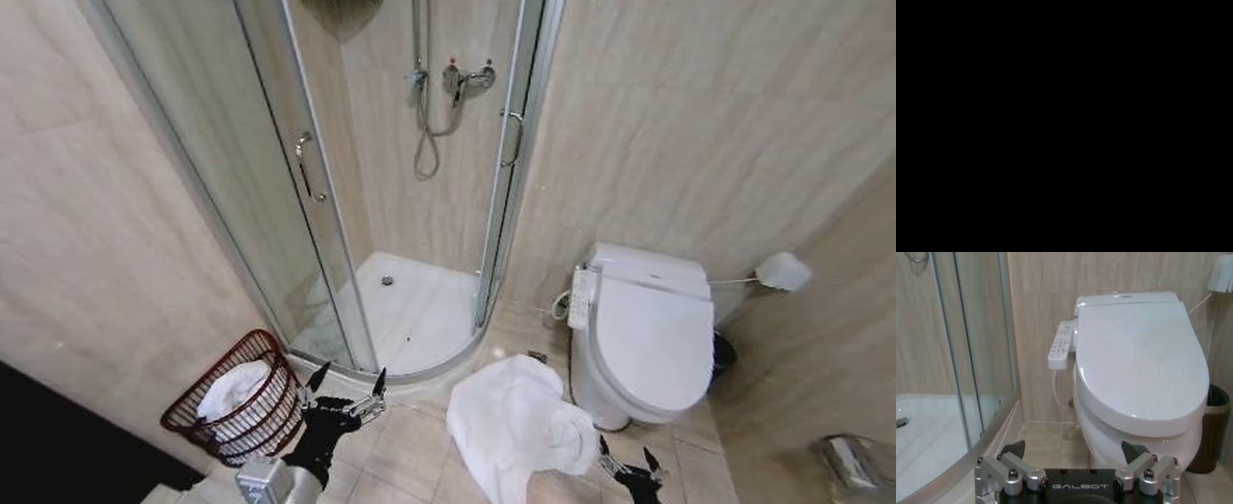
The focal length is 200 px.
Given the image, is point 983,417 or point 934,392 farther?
point 934,392

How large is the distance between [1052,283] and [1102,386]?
2.335 ft

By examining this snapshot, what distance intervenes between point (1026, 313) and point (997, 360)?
266mm

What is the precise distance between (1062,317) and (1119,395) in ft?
2.33

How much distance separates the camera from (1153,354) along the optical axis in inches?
23.49

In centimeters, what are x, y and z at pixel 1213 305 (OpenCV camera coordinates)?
(76.6, -28.1, 104.0)

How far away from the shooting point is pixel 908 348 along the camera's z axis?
1296 mm

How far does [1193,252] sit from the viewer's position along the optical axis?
99.4cm

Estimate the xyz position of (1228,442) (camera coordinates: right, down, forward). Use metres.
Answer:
(0.768, 0.225, 0.944)

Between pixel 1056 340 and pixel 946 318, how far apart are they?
0.40m

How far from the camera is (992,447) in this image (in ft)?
3.17

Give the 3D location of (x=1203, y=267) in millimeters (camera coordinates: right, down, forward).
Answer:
(688, -412, 1005)

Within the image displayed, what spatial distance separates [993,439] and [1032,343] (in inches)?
18.41

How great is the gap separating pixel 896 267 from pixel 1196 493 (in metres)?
1.80

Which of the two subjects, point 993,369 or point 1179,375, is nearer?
point 1179,375

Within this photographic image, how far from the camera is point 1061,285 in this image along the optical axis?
110.0 cm

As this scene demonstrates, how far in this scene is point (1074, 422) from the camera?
1299 millimetres

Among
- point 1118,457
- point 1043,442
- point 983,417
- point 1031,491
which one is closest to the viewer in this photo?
point 1031,491

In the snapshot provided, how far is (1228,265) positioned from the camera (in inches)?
34.70

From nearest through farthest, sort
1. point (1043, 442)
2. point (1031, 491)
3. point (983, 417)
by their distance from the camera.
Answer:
point (1031, 491), point (983, 417), point (1043, 442)

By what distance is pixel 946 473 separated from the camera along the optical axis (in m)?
0.77

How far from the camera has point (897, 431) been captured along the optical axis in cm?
115.9
